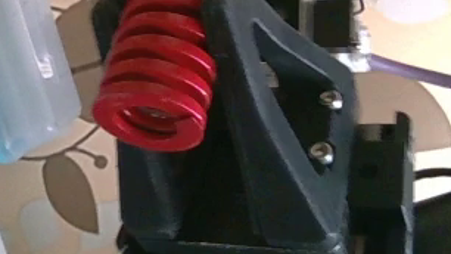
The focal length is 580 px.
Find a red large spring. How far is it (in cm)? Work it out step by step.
Pixel: (146, 79)
Opposite edges: (116, 32), (209, 56)
Span in the image = sqrt((209 - 116)^2 + (56 - 32)^2) = 96 px
Actual span ≈ 2.3 cm
Depth = focal length * actual span / span in the image = 580 * 2.3 / 96 = 13.9 cm
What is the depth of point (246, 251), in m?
0.164
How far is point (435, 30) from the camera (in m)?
0.604
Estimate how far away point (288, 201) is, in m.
0.149
